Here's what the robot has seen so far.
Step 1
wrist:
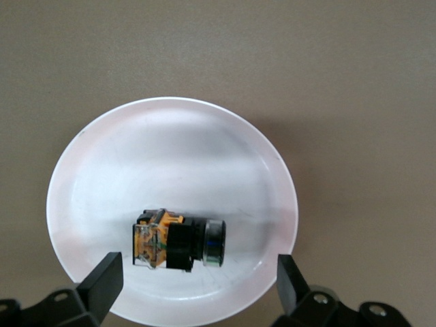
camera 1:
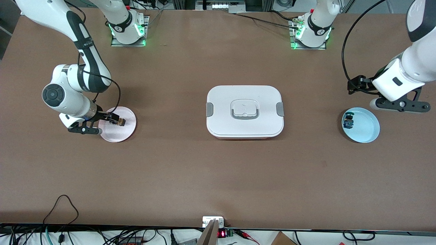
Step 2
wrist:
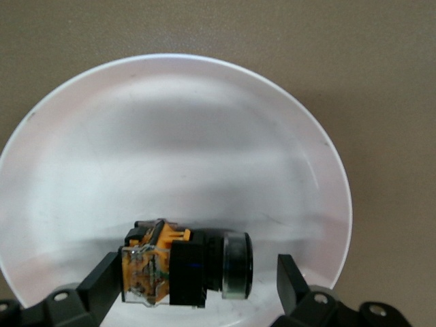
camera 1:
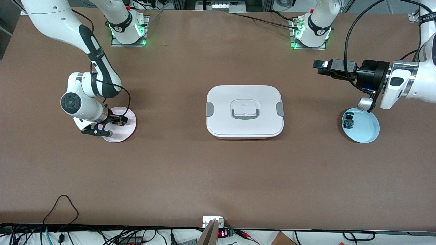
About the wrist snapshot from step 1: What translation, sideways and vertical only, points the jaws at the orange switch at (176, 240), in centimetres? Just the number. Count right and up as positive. -2.0, 0.4
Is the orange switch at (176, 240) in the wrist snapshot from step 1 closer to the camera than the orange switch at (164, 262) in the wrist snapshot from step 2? no
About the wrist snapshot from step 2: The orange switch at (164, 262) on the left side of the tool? yes
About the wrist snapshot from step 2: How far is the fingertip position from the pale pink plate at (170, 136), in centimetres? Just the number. 8.0
